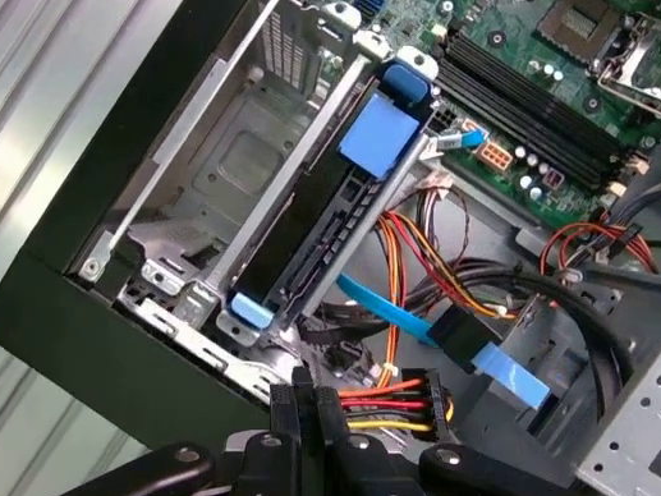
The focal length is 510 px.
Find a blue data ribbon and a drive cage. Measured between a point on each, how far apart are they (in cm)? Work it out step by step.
Blue data ribbon: pixel (405, 318), depth ~ 23.1 cm
Drive cage: pixel (233, 155), depth ~ 34.8 cm
Gap in the image plane ~ 12.4 cm
Depth gap = 34.8 - 23.1 = 11.7 cm
Total distance = sqrt(gap in the image plane**2 + depth gap**2) = sqrt(12.4**2 + 11.7**2) = 17.0 cm
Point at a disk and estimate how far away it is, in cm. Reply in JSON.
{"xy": [326, 212], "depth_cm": 19.7}
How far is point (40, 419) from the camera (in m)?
0.362
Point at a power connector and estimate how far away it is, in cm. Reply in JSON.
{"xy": [435, 405], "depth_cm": 16.8}
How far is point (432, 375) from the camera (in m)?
0.176
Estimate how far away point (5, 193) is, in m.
0.359
